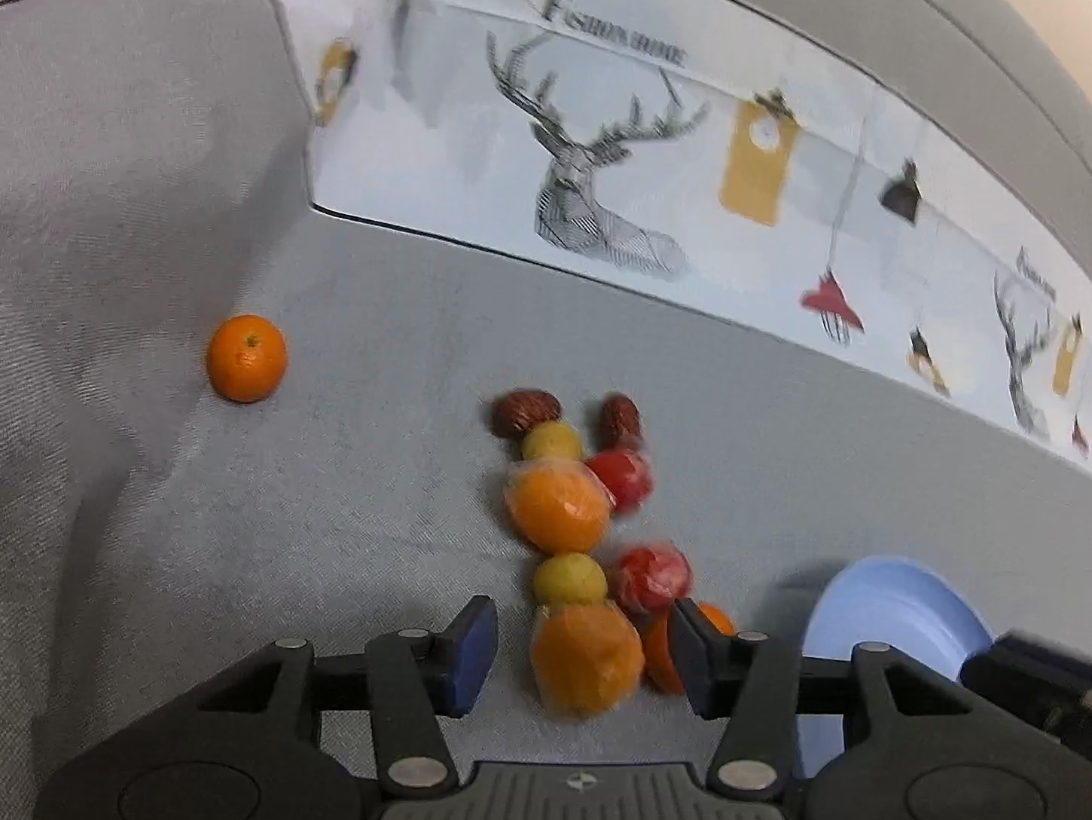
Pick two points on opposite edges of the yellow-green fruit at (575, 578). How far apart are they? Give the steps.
Actual span ≈ 2.7 cm
Endpoints: (533, 580), (606, 577)
Apparent span = √((606 − 533)² + (580 − 577)²) = 73 px
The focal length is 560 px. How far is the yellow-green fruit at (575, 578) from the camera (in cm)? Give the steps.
Depth = focal length × actual span ÷ apparent span = 560 × 2.7 ÷ 73 = 20.7 cm
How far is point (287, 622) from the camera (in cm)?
17.3
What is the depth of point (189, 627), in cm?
15.5
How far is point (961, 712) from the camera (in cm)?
6.6
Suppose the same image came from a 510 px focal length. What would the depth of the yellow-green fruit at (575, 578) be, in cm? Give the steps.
Depth = focal length × actual span ÷ apparent span = 510 × 2.7 ÷ 73 = 18.9 cm
